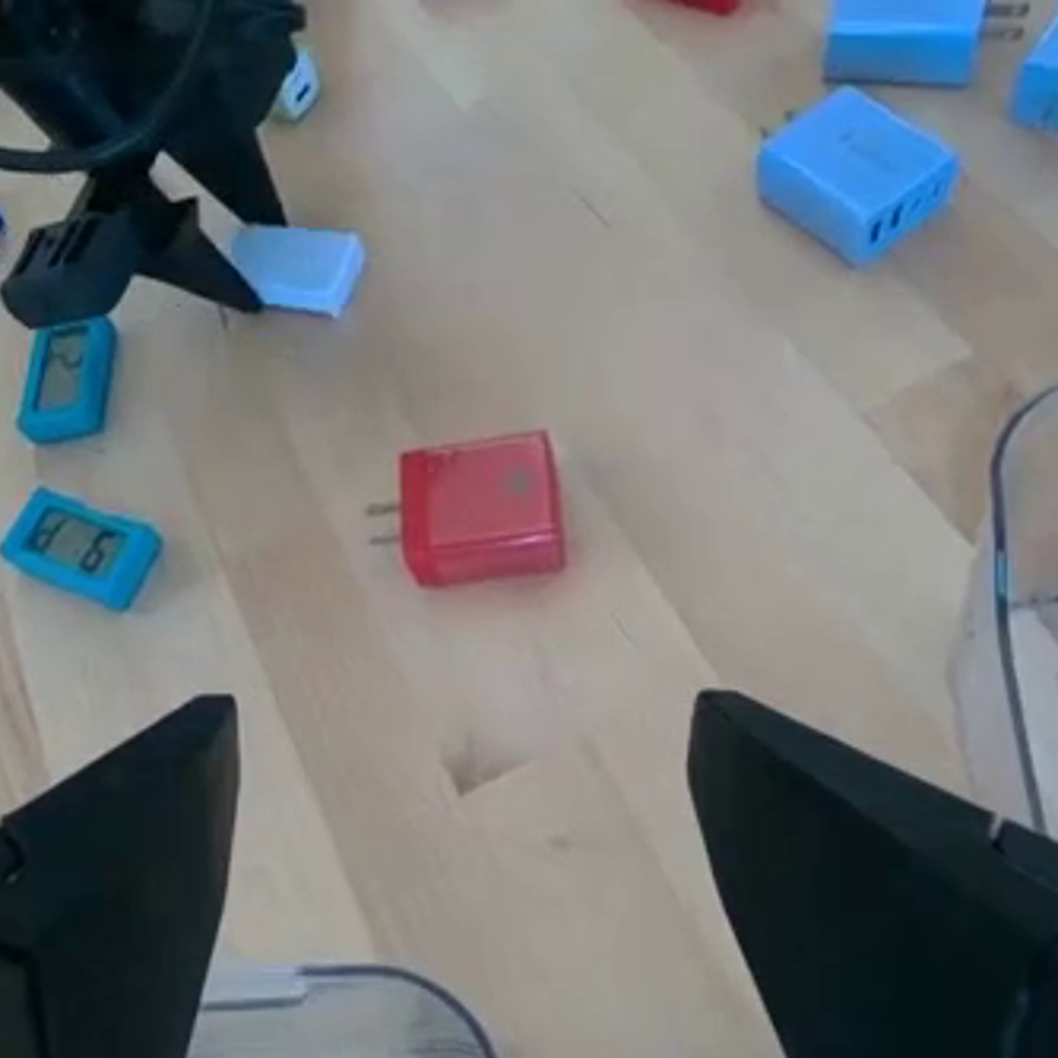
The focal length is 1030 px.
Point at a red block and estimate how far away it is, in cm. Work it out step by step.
Location: (479, 489)
Opposite edges: (402, 520), (559, 499)
Apparent size = √((559 - 402)² + (520 - 499)²) = 158 px
True size ≈ 5.6 cm
Depth = focal length · true size / apparent size = 1030 · 5.6 / 158 = 36.5 cm
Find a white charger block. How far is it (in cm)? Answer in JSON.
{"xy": [302, 264], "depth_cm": 45.2}
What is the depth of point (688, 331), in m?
0.40
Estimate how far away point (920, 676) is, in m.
0.32
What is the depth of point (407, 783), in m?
0.36
